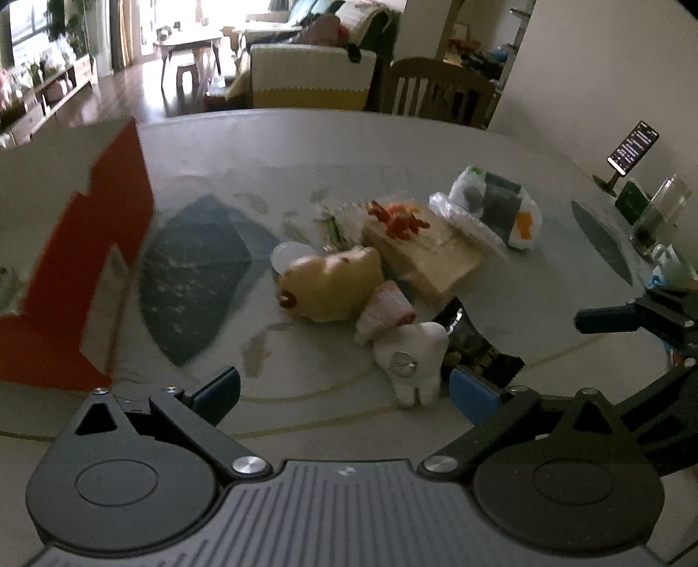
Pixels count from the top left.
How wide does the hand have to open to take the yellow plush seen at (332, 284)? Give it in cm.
4.6 cm
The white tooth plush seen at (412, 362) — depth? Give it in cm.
20.6 cm
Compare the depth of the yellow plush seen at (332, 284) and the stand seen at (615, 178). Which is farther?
the stand
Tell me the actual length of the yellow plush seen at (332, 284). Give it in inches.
2.8 in
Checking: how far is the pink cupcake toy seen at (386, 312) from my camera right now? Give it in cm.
21.6 cm
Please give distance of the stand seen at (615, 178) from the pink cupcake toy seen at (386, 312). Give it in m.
0.790 m
